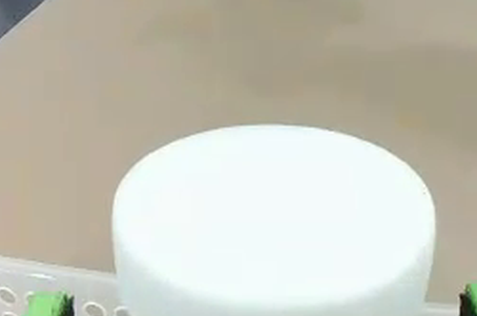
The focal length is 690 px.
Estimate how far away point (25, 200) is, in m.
0.397
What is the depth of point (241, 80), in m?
0.569
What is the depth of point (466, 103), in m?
0.546
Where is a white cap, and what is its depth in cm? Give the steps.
Pixel: (275, 244)
Edges: (115, 246), (432, 246)
Size in pixels = 432 − 115 = 317 px
Real size ≈ 4.6 cm
Distance from the camera = focal length × real size ÷ size in pixels = 690 × 4.6 ÷ 317 = 10.0 cm
